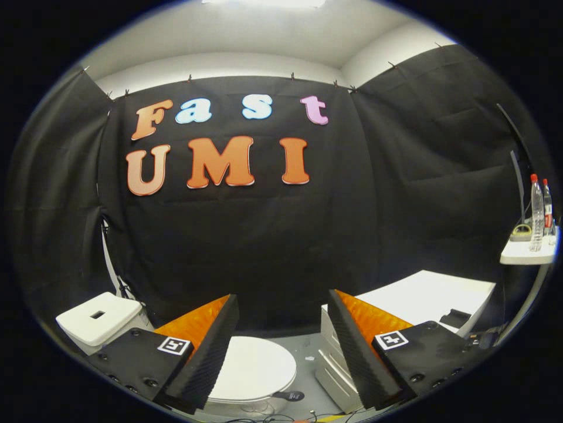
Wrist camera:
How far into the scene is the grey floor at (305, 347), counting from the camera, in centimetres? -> The camera is 102.6 cm from the grey floor at (305, 347).
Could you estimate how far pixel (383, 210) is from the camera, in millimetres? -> The depth is 1204 mm.
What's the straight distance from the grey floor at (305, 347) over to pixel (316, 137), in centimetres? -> They're about 170.1 cm apart.
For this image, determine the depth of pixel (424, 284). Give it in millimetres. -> About 531 mm from the camera.
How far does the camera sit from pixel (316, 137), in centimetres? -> That's 122.2 cm.
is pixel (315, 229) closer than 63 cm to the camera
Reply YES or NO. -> NO
